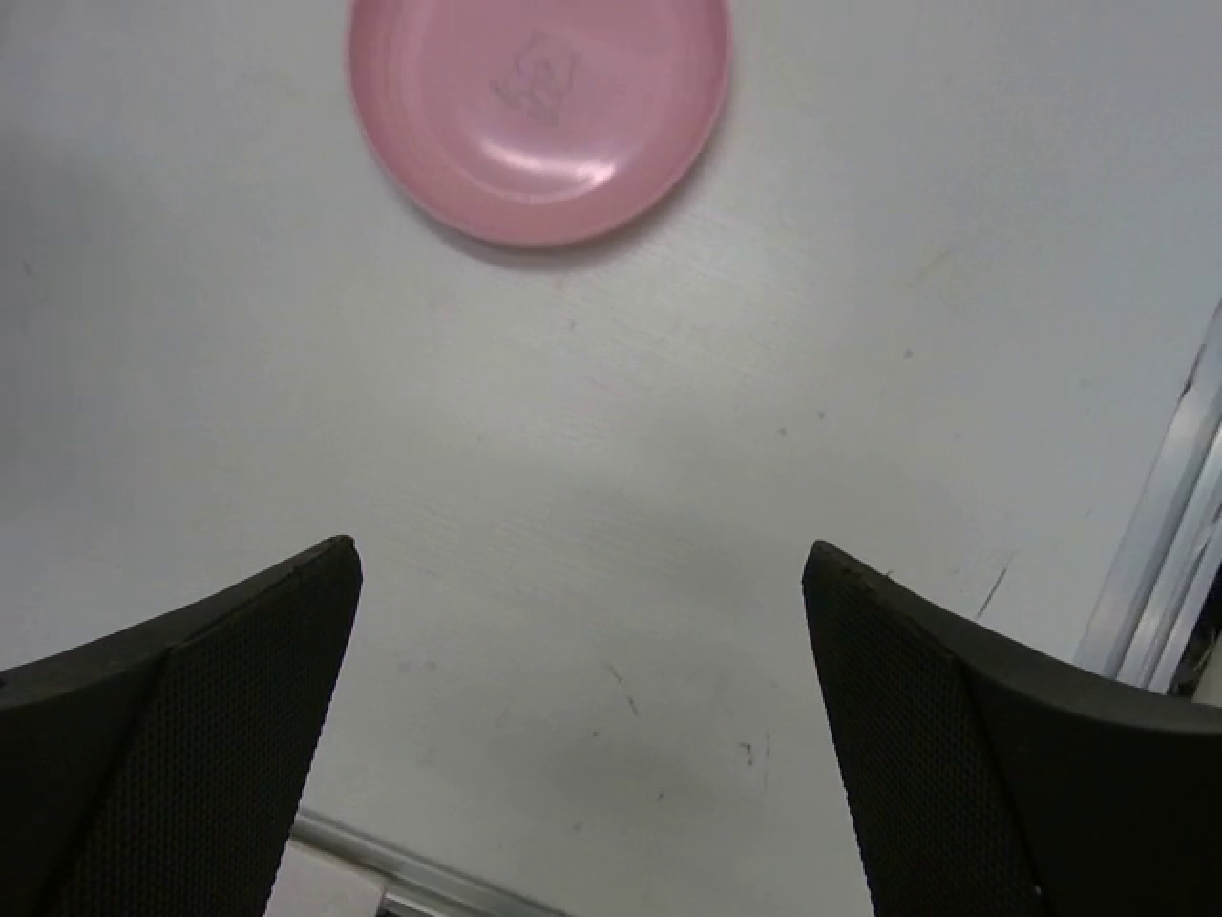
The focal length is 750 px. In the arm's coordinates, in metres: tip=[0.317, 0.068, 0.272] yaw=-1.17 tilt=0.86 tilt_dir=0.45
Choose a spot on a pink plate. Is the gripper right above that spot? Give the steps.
Pink plate: at (537, 123)
Going straight down, the gripper lands at: (630, 488)
Error right in the image ≈ -0.051 m
Error up in the image ≈ 0.199 m
Image right, in the arm's axes = (cos(yaw), sin(yaw)) = (cos(-1.17), sin(-1.17)) = (0.390, -0.921)
Image up, in the arm's axes = (-sin(yaw), cos(yaw)) = (0.921, 0.390)
Move = error right × image right + error up × image up = -0.051 × (0.390, -0.921) + 0.199 × (0.921, 0.390) = (0.163, 0.125) m
New position = tip + move = (0.317, 0.068) + (0.163, 0.125) = (0.480, 0.193) m
Length of the move = √(0.163² + 0.125²) = 0.205 m
Lined up (within 0.02 m)? 0.205 ≥ 0.02, so no
